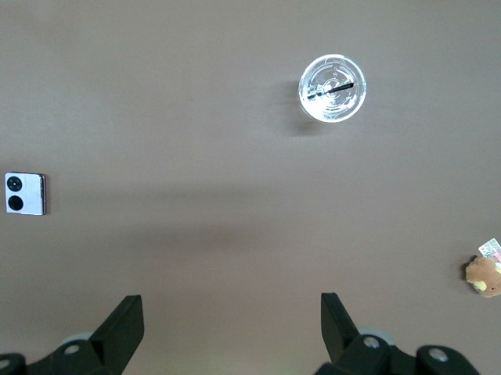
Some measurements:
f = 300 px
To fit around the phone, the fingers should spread seventy-nine millimetres.
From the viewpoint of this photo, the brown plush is five hundred eighty-four millimetres away.
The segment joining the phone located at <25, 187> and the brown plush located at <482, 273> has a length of nine hundred twenty-four millimetres.
